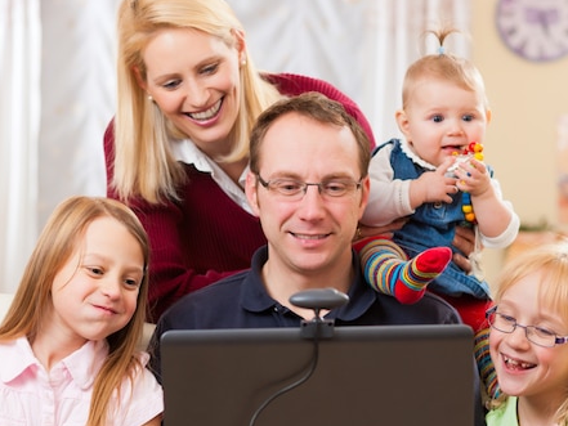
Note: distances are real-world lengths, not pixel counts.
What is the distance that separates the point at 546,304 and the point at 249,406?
70cm

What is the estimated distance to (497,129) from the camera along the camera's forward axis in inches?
222

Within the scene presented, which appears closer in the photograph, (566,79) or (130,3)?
(130,3)

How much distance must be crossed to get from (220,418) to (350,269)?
68cm

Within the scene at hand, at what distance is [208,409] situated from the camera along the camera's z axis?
129 cm

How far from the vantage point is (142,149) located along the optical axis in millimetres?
2317

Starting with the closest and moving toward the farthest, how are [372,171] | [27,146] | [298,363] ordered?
[298,363]
[372,171]
[27,146]

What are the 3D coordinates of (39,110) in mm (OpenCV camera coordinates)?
(-1273, -536, 5482)

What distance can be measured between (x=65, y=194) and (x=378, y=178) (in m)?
3.59

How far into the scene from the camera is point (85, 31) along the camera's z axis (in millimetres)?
5485

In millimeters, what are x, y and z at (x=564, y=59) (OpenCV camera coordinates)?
(1500, -819, 5612)

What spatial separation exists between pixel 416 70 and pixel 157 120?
59cm

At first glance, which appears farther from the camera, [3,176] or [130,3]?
[3,176]

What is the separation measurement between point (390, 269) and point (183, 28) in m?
0.72

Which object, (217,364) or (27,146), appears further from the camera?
(27,146)

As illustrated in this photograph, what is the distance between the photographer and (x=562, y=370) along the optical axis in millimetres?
1776

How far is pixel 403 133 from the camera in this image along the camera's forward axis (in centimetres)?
214

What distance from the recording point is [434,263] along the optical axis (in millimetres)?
1676

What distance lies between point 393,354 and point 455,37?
4.25m

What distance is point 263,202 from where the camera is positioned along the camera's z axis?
1823mm

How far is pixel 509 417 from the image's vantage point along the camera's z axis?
6.12 ft

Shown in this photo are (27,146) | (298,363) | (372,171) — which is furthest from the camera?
(27,146)

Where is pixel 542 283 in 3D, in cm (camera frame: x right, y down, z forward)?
(44, 12, 179)
